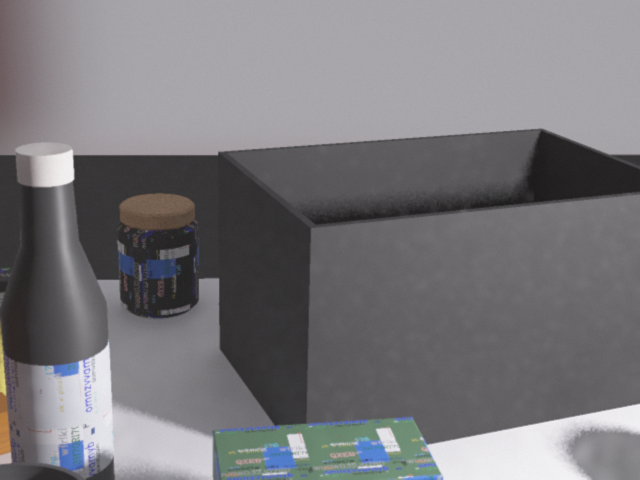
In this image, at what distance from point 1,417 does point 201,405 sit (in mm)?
149

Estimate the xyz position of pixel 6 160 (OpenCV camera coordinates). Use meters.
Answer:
(-1.526, -0.387, 5.052)

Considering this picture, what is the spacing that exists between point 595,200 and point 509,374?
0.448ft

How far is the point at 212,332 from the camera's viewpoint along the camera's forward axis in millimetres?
902

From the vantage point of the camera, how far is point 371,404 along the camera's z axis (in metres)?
0.70

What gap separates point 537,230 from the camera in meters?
0.71

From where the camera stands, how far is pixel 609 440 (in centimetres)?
74.3

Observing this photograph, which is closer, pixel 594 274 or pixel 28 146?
pixel 28 146

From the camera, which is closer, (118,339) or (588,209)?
(588,209)

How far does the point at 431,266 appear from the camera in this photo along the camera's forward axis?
684mm

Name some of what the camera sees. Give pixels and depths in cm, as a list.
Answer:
- bottle [55,328]: 56.9 cm

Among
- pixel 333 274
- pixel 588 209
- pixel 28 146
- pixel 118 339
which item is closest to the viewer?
pixel 28 146

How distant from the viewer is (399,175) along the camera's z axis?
87.8 cm

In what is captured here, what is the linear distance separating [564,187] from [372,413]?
305 mm

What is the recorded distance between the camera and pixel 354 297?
66.9 cm

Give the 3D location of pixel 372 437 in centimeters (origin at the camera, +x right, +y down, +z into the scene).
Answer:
(2.9, 11.0, 57.6)

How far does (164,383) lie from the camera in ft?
2.65

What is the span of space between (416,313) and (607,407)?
0.20m
